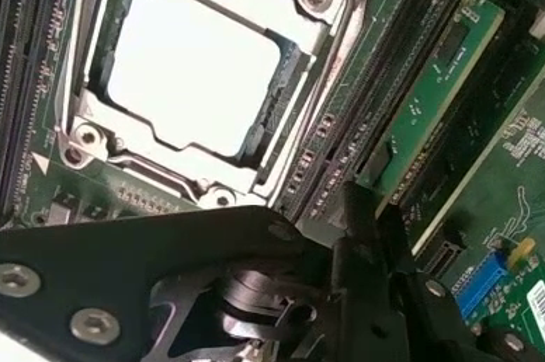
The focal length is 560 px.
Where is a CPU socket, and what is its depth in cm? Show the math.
Position in the image: (214, 39)
Edge pixels: (71, 35), (334, 82)
Apparent span = sqrt((334 - 71)^2 + (82 - 35)^2) = 267 px
True span: about 7.7 cm
Distance from the camera = focal length * true span / apparent span = 560 * 7.7 / 267 = 16.1 cm
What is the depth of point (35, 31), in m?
0.16
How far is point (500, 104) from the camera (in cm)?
14.0
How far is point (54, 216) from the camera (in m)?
0.19
